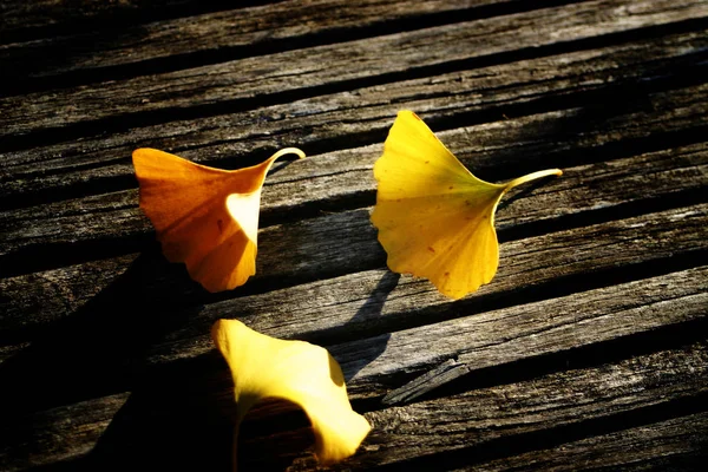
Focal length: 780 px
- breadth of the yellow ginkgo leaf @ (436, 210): 6.2 cm
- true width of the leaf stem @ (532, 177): 0.2 cm
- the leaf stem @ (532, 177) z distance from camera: 26.2 cm
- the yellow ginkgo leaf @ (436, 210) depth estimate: 25.4 cm
